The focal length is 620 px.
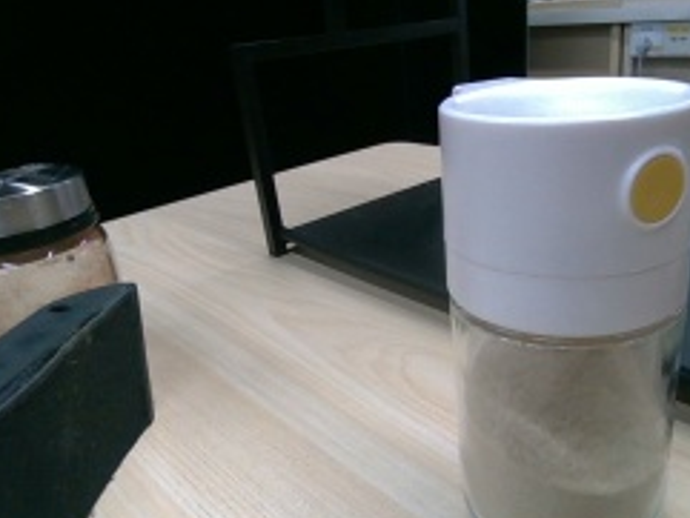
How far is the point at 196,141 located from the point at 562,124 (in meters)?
1.345

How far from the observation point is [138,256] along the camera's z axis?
45.0 cm

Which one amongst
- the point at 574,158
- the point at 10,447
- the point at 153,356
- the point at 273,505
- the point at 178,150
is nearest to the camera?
the point at 10,447

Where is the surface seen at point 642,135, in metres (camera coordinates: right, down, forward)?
(0.060, -0.025, 0.120)

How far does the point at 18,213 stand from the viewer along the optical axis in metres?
0.245

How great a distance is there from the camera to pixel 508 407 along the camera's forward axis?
0.155 meters

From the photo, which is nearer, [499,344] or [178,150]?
[499,344]

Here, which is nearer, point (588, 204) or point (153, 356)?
point (588, 204)

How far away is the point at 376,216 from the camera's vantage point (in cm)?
43.6

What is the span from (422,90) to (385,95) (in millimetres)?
97

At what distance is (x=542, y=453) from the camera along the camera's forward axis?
0.154 metres

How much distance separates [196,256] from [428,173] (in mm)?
234

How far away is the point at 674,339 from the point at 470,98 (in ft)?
0.254

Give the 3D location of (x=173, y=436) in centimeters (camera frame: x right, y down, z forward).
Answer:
(-6.6, 6.8, 24.5)

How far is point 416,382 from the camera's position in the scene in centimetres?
26.0

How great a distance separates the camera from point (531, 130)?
0.124 metres

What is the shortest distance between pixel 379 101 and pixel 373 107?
1.9 cm

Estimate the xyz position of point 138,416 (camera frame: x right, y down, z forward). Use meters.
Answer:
(-0.030, 0.023, 0.093)

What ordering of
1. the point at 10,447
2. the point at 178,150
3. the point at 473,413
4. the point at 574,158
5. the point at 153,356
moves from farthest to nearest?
the point at 178,150 → the point at 153,356 → the point at 473,413 → the point at 574,158 → the point at 10,447

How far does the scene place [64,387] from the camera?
7.4cm

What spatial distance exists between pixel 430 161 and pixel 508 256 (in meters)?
0.484

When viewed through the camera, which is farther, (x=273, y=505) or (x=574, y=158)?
(x=273, y=505)

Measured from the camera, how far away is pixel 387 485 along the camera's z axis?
0.206 metres
